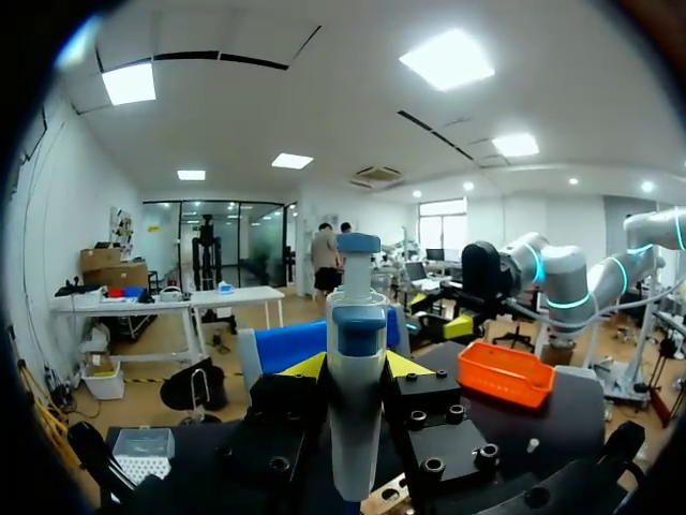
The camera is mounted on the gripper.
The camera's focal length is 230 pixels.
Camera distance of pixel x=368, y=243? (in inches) 4.0
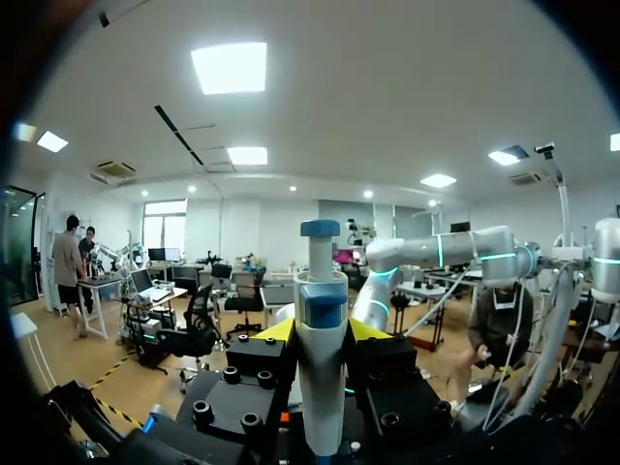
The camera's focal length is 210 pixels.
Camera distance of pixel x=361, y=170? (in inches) 144.4
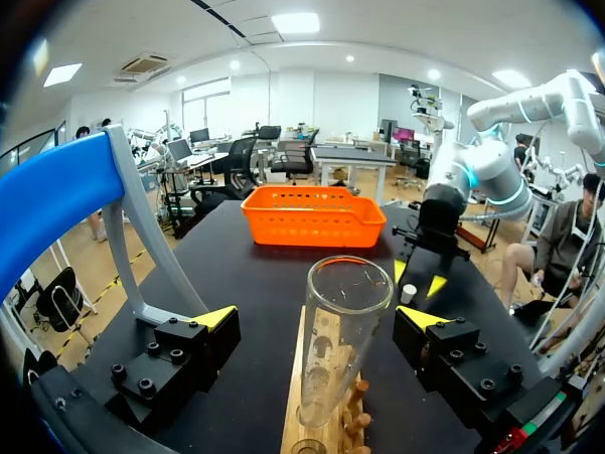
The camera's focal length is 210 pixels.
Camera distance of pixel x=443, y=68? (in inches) 102.1
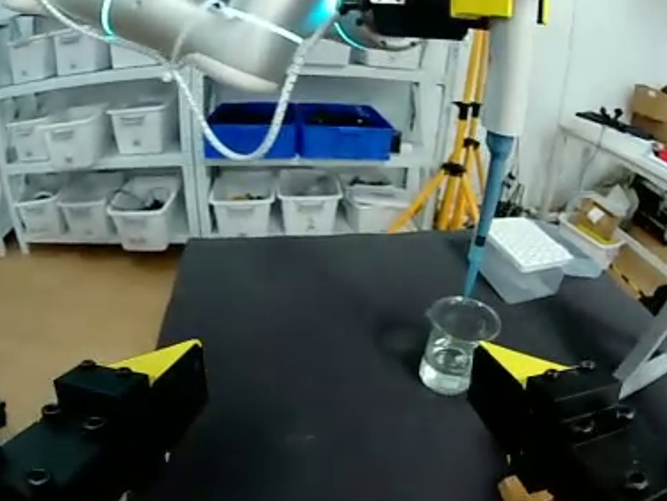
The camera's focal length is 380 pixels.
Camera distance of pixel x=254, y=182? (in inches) 78.8
